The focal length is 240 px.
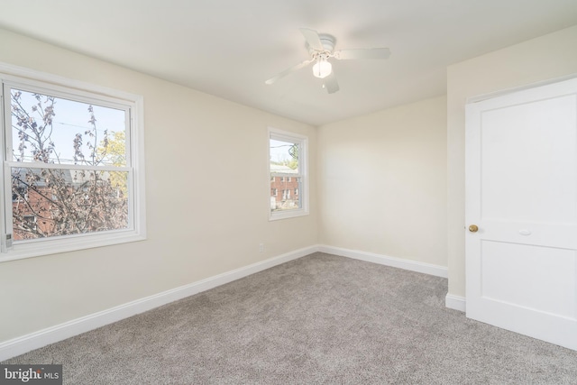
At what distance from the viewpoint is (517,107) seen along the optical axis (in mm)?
2088

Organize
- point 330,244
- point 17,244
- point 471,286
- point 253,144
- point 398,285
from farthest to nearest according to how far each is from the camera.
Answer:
point 330,244 → point 253,144 → point 398,285 → point 471,286 → point 17,244

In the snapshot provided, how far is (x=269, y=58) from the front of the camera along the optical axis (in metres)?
2.31

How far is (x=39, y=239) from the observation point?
6.75 ft

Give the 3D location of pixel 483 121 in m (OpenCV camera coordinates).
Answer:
(1.80, -0.66, 2.24)

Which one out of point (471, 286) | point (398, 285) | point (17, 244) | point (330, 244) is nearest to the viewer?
point (17, 244)

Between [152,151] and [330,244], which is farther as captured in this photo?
[330,244]

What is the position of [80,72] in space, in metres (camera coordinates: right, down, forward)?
(-1.88, -1.08, 2.20)

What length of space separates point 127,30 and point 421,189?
3.82 m

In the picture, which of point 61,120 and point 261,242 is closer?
point 61,120

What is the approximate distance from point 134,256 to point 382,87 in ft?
11.1

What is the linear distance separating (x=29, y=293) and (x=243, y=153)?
255cm

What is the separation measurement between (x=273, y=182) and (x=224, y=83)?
1776 mm

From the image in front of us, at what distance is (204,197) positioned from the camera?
10.2 ft

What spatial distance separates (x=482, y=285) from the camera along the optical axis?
7.48 ft

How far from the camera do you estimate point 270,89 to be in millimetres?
3023

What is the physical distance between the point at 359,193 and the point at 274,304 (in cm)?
244

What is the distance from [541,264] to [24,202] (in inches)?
168

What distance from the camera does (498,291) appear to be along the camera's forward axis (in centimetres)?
220

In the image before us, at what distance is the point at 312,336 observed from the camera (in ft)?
6.86

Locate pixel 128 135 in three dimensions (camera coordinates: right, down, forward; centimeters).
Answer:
(-167, -59, 254)

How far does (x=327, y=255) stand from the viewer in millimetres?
4551
